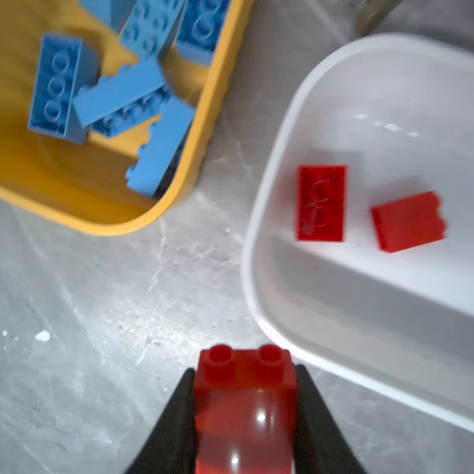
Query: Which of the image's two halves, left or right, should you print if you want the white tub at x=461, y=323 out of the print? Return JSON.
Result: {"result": "left"}
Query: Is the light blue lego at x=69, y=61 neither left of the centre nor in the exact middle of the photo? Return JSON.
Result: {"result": "no"}
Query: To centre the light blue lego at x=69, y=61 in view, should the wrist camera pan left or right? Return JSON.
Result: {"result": "left"}
